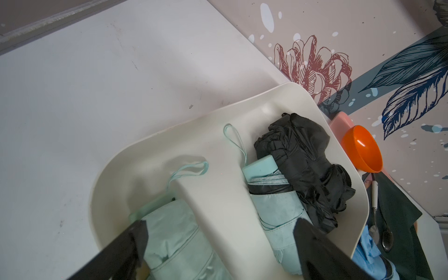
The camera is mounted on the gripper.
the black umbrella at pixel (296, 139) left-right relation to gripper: right
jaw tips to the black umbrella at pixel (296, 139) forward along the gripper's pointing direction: 173 mm
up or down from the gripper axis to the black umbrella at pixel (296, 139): down
